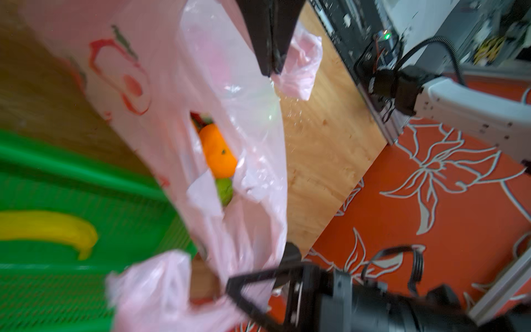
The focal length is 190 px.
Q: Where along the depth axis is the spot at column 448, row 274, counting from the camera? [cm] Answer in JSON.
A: {"result_cm": 50.6}
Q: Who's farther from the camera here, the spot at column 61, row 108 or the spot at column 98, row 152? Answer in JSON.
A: {"result": "spot at column 98, row 152"}
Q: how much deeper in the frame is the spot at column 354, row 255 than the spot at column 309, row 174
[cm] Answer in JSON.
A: {"result_cm": 12.6}
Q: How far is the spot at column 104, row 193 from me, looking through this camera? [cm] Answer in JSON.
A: {"result_cm": 31.1}
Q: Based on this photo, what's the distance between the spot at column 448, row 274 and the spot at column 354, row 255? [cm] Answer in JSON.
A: {"result_cm": 25.7}
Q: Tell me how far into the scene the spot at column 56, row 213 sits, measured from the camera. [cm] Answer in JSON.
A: {"result_cm": 28.1}
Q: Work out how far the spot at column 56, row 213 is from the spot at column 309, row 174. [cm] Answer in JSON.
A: {"result_cm": 52.8}
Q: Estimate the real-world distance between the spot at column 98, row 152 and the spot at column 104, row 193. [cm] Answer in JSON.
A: {"result_cm": 7.0}
